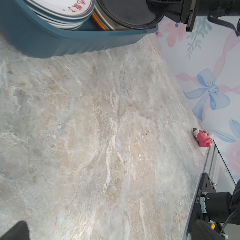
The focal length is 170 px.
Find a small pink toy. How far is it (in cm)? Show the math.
Position in the image: (202, 137)
Endpoints: (197, 128), (208, 147)
Size in the image = √((208 − 197)² + (147 − 128)²) = 22 px
True size ≈ 6.5 cm
Depth = focal length × true size ÷ size in the image = 170 × 6.5 ÷ 22 = 50.2 cm
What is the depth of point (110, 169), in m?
0.269
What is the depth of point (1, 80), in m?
0.196
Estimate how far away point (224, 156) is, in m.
0.665
